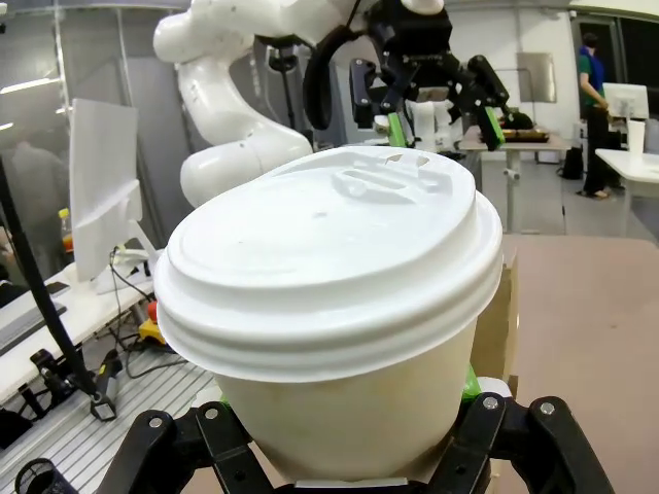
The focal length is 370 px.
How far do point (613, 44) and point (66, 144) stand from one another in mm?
6850

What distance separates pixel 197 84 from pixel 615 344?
2.610 feet

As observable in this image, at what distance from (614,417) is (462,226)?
0.363m

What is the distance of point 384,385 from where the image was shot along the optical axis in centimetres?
6.9

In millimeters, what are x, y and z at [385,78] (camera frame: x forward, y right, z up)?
(316, 52, 162)

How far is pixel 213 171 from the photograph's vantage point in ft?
1.889

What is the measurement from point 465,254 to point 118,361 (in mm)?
845

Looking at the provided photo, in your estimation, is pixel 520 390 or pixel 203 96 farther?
pixel 203 96

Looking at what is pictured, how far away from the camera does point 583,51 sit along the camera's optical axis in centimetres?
281.3

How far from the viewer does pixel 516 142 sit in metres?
1.672

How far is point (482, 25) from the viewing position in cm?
471.9

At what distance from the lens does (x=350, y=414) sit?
0.072 m

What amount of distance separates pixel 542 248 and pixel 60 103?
2.836 meters

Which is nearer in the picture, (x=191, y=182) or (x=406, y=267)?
(x=406, y=267)

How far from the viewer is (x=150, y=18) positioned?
2.677 m

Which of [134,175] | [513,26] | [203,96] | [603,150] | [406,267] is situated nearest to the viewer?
[406,267]

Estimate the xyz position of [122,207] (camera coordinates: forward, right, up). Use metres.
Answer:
(0.849, -0.527, 0.121)

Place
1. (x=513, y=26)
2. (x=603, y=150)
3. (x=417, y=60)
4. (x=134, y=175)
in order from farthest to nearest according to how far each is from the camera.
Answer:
(x=513, y=26), (x=603, y=150), (x=134, y=175), (x=417, y=60)

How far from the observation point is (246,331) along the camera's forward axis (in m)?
0.061

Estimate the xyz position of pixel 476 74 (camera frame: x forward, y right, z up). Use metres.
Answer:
(0.317, 0.143, 0.176)

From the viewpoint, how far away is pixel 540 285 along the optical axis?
1.705 ft

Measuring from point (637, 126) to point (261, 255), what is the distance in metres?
1.901

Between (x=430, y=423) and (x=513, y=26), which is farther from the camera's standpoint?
(x=513, y=26)
